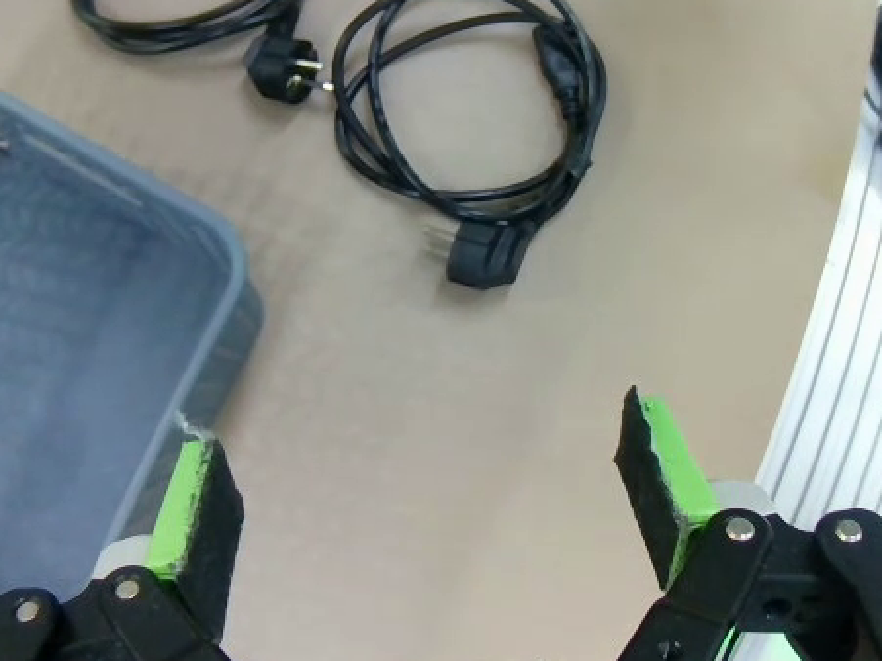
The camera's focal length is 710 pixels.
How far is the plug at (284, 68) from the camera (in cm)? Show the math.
True size ≈ 3.8 cm
Edges: (253, 83), (315, 54)
Apparent size = √((315 - 253)² + (83 - 54)²) = 68 px
Depth = focal length × true size / apparent size = 710 × 3.8 / 68 = 39.7 cm
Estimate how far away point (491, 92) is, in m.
0.415
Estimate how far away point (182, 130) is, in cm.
39.4
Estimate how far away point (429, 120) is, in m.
0.408
